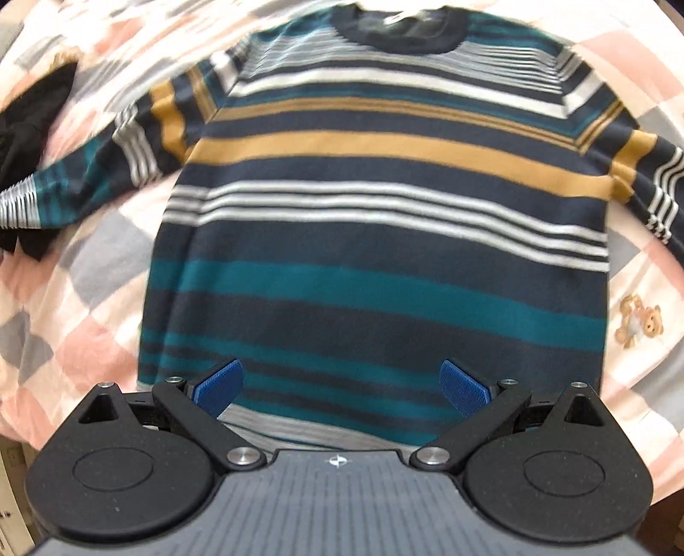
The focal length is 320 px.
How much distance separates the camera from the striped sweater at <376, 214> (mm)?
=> 253 millimetres.
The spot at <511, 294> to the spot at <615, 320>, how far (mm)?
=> 121 millimetres.
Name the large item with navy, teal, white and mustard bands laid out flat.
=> A striped long-sleeved top
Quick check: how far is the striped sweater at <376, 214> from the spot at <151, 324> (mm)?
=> 245 millimetres.
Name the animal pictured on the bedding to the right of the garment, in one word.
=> Bear
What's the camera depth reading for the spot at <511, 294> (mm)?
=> 229 millimetres.
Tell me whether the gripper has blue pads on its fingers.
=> Yes, on both fingers
